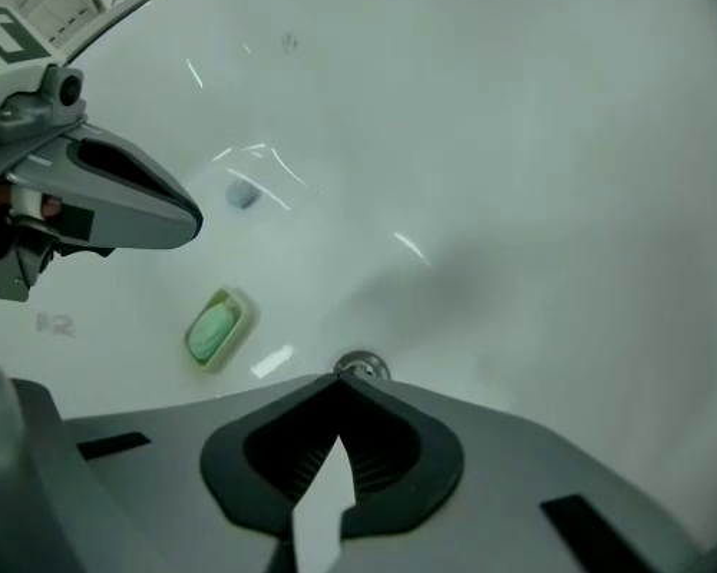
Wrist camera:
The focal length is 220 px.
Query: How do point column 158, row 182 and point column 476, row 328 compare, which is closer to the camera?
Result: Point column 158, row 182
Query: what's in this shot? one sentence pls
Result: A gripper view over a glossy white basin with a green bar of soap in a pale dish, a round metal drain and a small bluish-grey spot.
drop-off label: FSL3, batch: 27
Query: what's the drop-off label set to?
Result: The drop-off label is FSL3.
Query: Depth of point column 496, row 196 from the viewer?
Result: Approx. 18.1 centimeters
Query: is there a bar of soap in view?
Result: Yes, a green bar of soap is in view.
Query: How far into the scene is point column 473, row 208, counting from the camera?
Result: Approx. 20.0 centimeters
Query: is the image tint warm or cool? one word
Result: Cool
